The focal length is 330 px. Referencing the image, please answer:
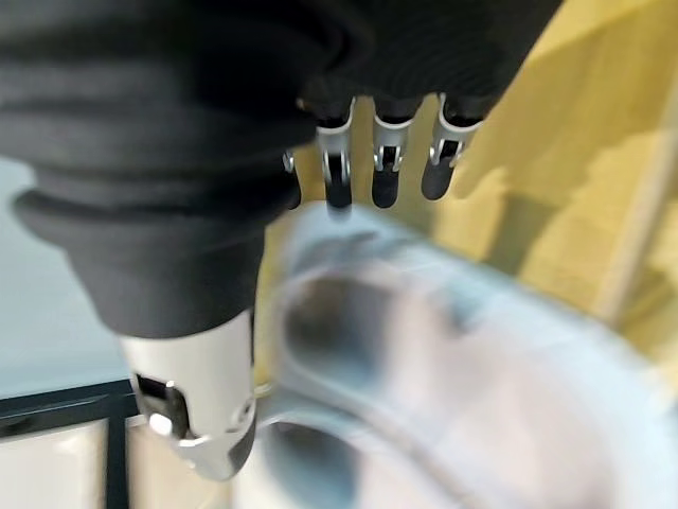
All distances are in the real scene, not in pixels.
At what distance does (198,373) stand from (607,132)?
18.8cm

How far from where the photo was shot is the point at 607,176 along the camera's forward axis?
0.15 meters

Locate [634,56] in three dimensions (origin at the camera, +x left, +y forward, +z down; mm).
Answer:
(-129, 136, -90)

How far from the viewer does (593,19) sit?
0.15 m

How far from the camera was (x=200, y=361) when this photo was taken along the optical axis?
0.211 feet

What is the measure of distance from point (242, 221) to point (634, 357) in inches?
8.22

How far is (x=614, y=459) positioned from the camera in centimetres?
15.5

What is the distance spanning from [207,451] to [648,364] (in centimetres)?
21.1

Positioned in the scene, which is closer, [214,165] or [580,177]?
[214,165]

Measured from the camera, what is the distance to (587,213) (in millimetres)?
155

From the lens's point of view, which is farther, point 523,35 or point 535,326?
point 535,326

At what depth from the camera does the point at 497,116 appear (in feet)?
0.61

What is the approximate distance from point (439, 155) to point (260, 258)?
11.2 cm

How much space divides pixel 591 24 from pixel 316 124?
0.17 m

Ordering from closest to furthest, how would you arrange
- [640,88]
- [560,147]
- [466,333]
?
[640,88] → [560,147] → [466,333]

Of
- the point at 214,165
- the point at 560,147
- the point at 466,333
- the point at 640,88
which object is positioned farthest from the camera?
the point at 466,333

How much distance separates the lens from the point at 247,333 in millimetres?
71

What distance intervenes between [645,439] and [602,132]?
143 millimetres

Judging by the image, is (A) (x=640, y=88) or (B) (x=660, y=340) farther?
(B) (x=660, y=340)

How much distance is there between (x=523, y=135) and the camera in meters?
0.18

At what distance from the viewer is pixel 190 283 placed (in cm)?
5.5

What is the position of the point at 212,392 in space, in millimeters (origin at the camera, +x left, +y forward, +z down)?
(23, 69, 25)

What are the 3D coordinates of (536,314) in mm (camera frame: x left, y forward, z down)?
(-114, 179, 23)
